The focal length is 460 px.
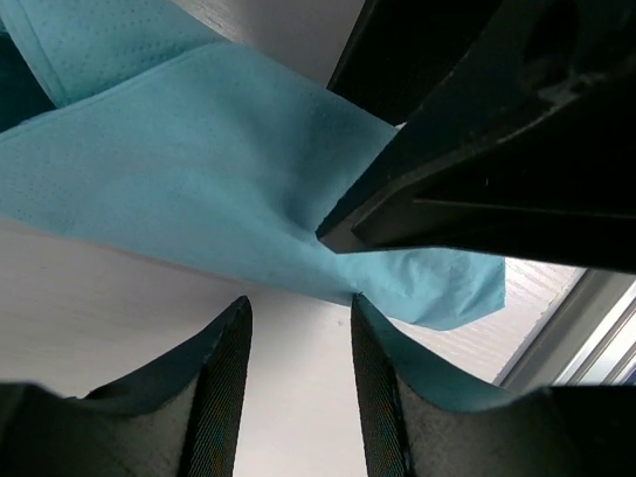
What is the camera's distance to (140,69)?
10.4 cm

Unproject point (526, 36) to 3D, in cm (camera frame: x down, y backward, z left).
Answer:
(-2.7, -6.2, -2.8)

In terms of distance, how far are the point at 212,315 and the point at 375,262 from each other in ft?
0.19

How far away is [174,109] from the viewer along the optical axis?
4.23 inches

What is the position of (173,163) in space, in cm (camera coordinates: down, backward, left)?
(-1.9, -11.2, 3.6)

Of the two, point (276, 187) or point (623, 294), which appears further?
point (623, 294)

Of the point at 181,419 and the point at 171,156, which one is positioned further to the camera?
the point at 171,156

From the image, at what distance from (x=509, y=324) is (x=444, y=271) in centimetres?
6.7

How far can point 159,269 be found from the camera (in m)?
0.14

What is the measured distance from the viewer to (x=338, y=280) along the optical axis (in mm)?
155

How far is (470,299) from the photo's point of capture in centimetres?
17.6

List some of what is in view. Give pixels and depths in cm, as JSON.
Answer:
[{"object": "napkin", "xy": [195, 165], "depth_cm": 11.5}]

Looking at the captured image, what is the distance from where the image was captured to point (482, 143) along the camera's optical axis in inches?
2.79

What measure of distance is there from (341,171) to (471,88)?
0.223 ft

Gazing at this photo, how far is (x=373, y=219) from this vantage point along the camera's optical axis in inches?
4.14

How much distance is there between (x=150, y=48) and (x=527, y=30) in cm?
8.0

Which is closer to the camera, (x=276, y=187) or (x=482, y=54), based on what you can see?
(x=482, y=54)

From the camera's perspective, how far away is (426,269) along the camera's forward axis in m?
0.16
